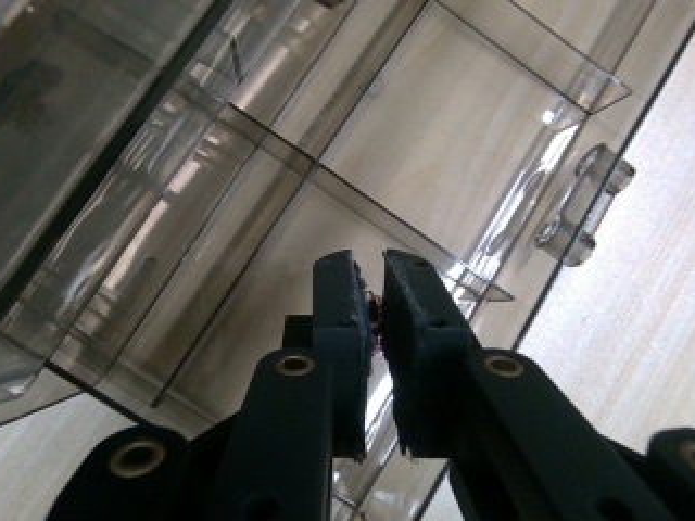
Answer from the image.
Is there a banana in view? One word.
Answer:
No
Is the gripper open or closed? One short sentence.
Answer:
The gripper is nearly closed, with only a narrow gap between its fingers.
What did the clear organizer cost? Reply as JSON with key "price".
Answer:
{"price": "can't tell from the photo"}
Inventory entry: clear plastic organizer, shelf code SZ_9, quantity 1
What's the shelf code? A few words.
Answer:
Shelf code SZ_9
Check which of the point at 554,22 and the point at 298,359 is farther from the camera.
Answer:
point at 554,22
